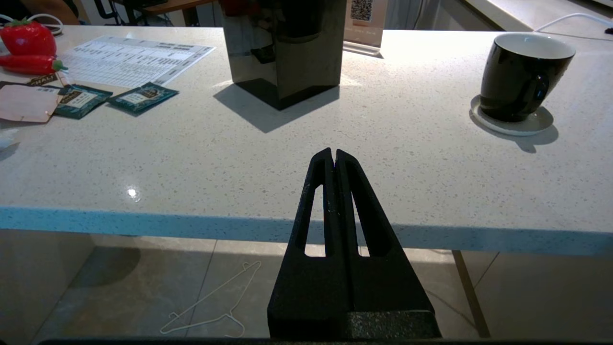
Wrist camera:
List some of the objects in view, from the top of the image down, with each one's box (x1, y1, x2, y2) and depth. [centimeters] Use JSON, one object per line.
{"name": "black glossy box", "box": [220, 0, 347, 110], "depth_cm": 42.6}
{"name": "red chili pepper", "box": [0, 20, 57, 56], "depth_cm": 59.2}
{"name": "black cup", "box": [480, 33, 575, 122], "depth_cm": 39.0}
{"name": "red chili pepper", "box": [0, 55, 67, 75], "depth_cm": 57.0}
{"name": "teal tea bag packet", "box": [108, 82, 179, 115], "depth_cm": 49.1}
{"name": "teal tea bag packet", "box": [54, 85, 113, 119], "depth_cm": 49.0}
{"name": "white saucer", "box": [471, 95, 554, 137], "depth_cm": 44.6}

